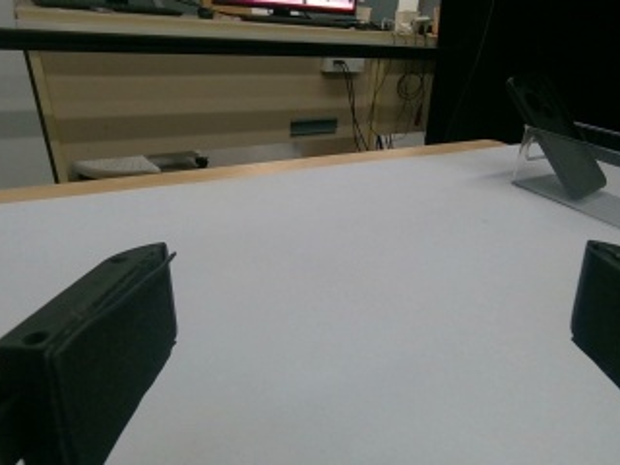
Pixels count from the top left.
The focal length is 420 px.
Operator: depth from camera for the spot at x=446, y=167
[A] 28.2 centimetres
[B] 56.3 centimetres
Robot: B
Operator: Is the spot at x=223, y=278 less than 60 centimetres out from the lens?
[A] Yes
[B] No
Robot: A
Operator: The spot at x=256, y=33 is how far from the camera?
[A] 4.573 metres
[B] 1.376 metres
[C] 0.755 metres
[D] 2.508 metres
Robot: B
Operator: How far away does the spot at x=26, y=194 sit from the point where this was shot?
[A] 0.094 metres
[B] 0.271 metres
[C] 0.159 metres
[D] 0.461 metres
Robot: D
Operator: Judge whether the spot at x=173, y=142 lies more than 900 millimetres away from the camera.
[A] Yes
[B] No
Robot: A
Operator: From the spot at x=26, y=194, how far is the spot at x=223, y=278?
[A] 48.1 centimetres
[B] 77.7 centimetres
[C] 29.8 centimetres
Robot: C
